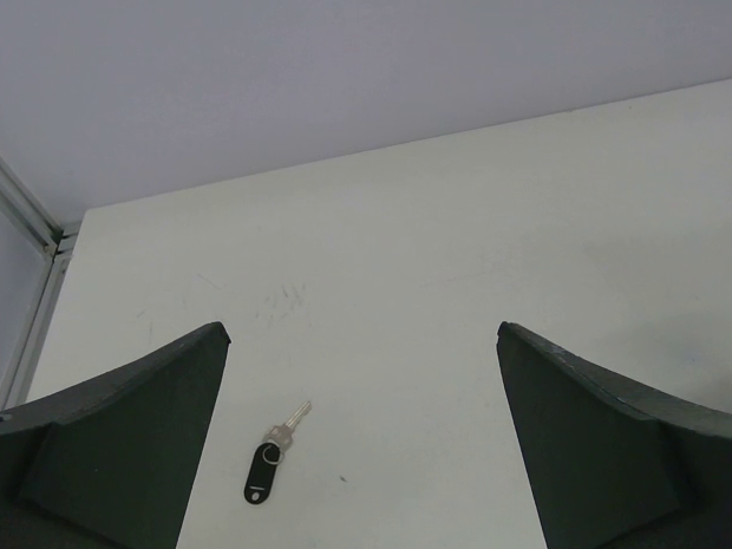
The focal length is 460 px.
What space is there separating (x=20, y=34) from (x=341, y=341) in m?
0.449

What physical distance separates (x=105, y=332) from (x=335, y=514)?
31.2 centimetres

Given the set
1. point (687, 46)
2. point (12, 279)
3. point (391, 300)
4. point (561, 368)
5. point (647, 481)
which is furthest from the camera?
point (687, 46)

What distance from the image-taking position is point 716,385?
381 millimetres

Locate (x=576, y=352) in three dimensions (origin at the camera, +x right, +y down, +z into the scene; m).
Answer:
(0.190, 0.070, 0.415)

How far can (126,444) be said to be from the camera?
0.089m

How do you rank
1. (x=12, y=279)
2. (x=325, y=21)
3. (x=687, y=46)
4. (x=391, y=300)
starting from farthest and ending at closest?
(x=687, y=46), (x=12, y=279), (x=325, y=21), (x=391, y=300)

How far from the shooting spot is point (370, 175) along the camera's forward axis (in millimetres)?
610

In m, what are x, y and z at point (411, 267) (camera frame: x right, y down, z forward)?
(0.049, -0.007, 0.500)

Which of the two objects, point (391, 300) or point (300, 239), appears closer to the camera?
point (391, 300)

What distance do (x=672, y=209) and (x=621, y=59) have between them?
0.242 metres

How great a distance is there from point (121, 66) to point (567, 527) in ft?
1.931

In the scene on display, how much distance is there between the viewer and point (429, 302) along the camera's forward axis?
46.7 cm

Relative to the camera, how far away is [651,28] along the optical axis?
0.599m

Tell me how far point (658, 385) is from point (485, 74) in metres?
0.422

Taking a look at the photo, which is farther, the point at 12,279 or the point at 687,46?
the point at 687,46

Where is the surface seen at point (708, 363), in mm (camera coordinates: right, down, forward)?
(296, 76, 395)

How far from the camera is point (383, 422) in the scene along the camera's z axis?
0.391m

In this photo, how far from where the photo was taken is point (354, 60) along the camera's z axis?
21.83 inches

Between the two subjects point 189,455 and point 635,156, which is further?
point 635,156

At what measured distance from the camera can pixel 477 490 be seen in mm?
349

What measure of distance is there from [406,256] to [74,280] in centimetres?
39.0

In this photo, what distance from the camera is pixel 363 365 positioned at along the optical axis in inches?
16.89
